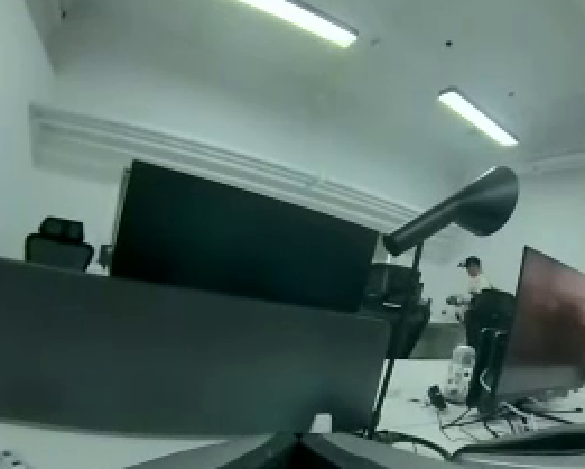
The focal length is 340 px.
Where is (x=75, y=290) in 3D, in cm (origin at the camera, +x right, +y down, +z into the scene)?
(-30.9, 7.5, 42.7)

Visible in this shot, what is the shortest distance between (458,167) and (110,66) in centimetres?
441.8

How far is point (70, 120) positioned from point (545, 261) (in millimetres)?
3441

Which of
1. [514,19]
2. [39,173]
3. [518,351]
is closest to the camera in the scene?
[518,351]

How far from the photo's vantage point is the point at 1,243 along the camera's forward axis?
2.203 meters

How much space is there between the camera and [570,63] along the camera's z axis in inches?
100.65

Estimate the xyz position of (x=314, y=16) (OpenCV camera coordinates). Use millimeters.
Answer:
(157, -1552, 2210)

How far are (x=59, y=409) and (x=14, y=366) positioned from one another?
0.092 metres

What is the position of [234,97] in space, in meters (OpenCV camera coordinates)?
(-0.595, -1.414, 3.360)

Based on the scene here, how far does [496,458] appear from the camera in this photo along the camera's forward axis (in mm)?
142

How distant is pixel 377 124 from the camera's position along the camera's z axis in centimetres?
398.8

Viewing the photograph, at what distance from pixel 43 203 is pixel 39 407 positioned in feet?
10.652

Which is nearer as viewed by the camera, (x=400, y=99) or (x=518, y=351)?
(x=518, y=351)

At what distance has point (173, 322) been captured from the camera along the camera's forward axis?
484mm

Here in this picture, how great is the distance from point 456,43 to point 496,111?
1.192 metres

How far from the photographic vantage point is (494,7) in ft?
7.586

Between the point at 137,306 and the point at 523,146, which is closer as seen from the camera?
the point at 137,306

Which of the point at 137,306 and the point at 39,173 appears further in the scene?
the point at 39,173

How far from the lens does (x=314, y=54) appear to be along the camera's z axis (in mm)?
3330

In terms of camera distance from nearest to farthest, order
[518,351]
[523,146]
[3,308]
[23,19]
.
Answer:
1. [3,308]
2. [518,351]
3. [23,19]
4. [523,146]

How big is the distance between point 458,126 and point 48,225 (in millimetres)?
4537

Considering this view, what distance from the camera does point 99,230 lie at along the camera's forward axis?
10.122 feet

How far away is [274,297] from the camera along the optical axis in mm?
735
